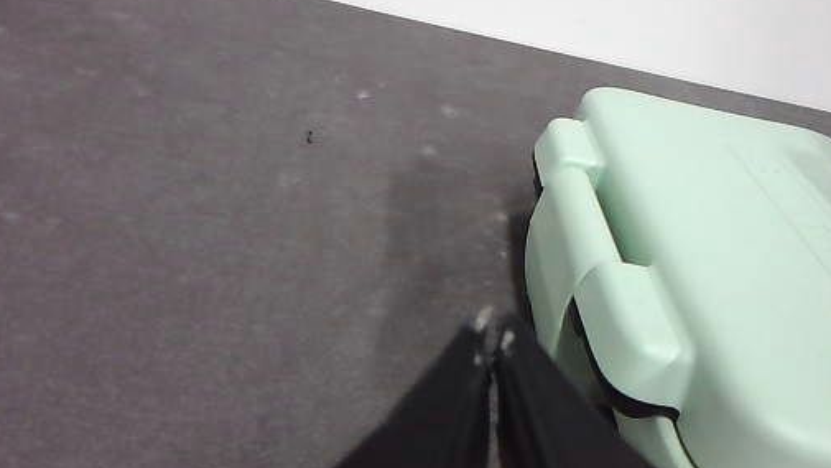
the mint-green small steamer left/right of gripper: Right
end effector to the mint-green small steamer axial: 0.10 meters
